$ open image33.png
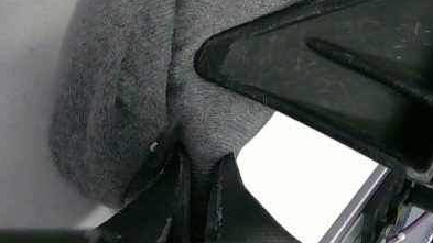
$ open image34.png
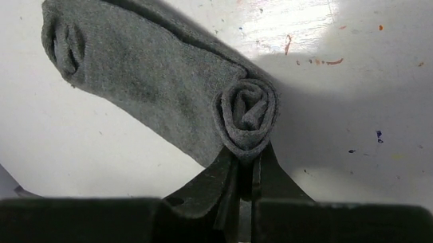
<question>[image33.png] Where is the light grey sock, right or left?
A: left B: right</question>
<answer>A: left</answer>
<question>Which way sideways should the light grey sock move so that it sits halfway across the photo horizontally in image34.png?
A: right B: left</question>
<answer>A: right</answer>
